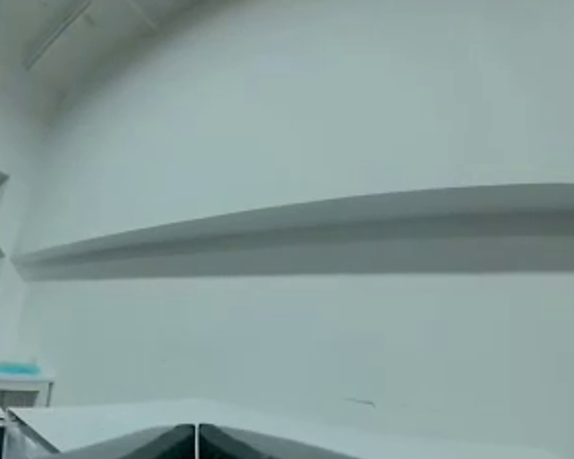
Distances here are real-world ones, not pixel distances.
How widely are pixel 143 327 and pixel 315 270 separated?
68.4 centimetres

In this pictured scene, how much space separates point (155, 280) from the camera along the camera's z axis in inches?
41.74

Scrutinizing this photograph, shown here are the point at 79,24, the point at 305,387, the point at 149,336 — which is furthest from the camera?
the point at 79,24

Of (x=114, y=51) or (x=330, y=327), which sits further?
(x=114, y=51)

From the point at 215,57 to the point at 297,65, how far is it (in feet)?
1.48

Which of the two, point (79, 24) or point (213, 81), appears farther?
point (79, 24)

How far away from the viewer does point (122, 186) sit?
3.778 feet

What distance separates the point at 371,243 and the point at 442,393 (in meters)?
0.42

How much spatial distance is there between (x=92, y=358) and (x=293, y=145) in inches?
46.75

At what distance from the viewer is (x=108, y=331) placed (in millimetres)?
1047

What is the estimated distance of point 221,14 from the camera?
139.8 cm

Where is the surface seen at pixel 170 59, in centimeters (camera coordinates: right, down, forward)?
(-55.2, -92.2, 141.1)

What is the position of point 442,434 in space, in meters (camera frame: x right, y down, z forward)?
(0.394, 0.447, 0.589)

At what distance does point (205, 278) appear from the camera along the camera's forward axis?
3.214 ft

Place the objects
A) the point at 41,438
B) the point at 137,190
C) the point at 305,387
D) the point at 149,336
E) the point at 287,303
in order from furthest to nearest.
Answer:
the point at 137,190
the point at 149,336
the point at 287,303
the point at 305,387
the point at 41,438

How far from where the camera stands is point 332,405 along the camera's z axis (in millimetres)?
694

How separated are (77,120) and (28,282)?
1.22 meters

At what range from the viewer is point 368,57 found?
3.005ft

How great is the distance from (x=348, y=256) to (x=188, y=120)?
0.81 metres

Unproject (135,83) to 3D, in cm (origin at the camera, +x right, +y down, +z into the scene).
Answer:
(-80.0, -87.5, 148.9)

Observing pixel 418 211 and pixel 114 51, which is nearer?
pixel 418 211

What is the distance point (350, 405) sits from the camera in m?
0.68

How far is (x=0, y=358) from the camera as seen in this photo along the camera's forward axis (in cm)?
120.9
